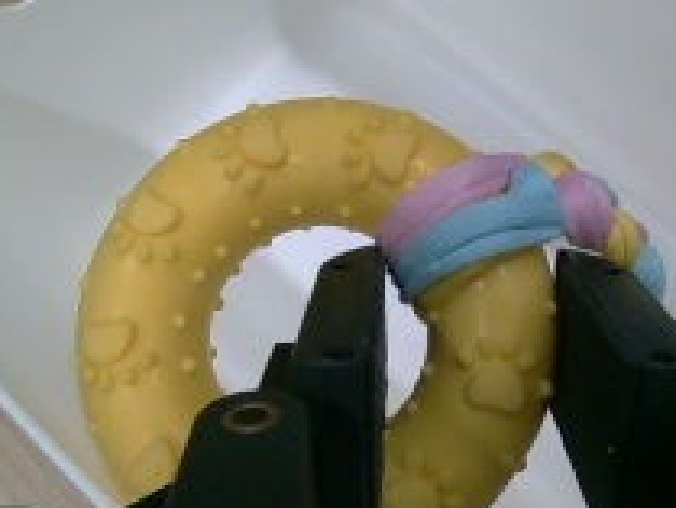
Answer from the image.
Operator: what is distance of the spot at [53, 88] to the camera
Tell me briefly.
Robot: About 234mm.
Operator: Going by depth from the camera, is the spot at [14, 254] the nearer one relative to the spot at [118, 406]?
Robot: no
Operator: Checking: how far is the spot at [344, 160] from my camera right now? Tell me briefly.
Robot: 101mm, roughly.
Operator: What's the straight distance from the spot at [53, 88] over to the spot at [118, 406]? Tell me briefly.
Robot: About 166mm apart.
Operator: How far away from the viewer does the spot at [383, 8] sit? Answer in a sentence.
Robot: Its depth is about 287mm.
